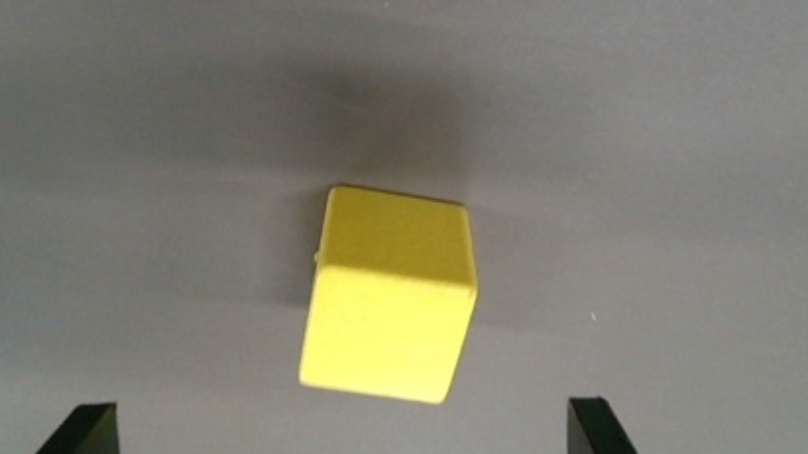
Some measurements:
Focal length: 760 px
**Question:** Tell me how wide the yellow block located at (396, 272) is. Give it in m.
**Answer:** ~0.049m.

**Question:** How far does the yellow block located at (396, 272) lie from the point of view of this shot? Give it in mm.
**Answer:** ~233mm.

